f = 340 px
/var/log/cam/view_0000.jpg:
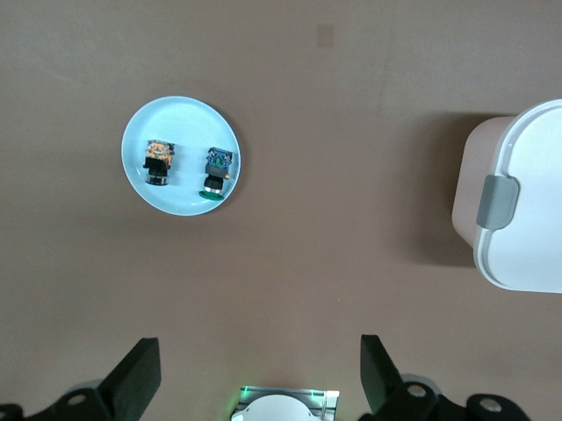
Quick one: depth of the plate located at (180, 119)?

522 mm

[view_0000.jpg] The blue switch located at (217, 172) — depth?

517 mm

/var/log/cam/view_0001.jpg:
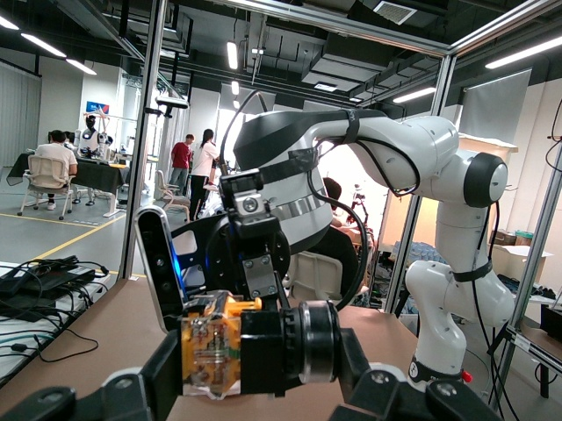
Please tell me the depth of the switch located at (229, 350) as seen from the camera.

136 mm

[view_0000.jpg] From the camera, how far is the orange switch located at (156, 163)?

514 mm

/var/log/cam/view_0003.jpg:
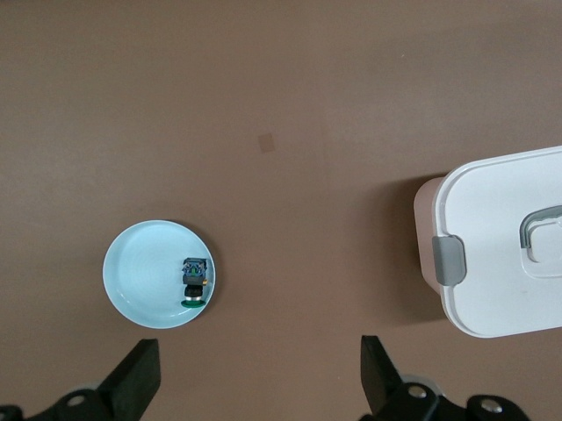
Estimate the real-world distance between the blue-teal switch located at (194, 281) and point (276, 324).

160 mm

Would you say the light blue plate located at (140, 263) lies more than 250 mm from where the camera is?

yes

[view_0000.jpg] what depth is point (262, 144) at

533 mm

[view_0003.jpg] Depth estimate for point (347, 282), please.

587 mm

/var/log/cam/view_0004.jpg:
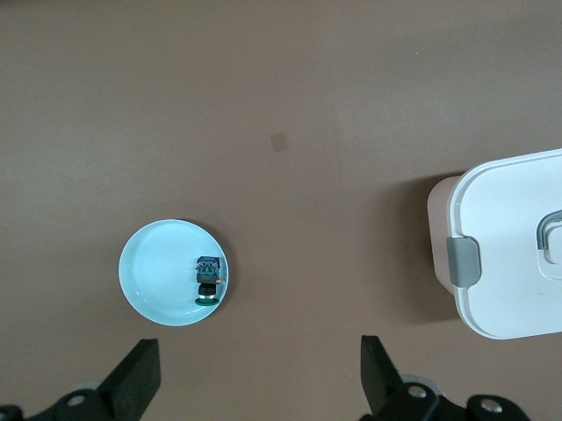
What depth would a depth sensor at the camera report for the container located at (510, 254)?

421 mm

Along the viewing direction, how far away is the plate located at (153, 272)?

584 mm

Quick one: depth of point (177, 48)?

542 mm

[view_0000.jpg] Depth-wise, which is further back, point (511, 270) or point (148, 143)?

point (148, 143)

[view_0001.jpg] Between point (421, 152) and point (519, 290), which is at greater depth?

point (519, 290)

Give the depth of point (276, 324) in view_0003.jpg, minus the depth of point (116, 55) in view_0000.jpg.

94 mm

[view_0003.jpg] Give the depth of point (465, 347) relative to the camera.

605 mm

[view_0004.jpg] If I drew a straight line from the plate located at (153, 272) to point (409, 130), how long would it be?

492 mm

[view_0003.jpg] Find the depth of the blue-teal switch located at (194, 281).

549 mm

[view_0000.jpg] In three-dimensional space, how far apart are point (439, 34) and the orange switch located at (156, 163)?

453 mm

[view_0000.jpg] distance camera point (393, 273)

595 mm

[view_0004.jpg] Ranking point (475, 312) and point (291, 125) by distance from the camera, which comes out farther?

point (291, 125)

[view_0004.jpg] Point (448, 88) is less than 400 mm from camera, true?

no

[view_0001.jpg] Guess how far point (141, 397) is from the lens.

104 mm

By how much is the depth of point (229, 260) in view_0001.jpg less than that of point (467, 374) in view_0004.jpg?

324 mm

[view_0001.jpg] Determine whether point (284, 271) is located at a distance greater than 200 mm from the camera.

yes

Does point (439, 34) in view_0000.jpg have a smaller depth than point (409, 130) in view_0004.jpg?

yes

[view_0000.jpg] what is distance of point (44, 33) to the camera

490 mm

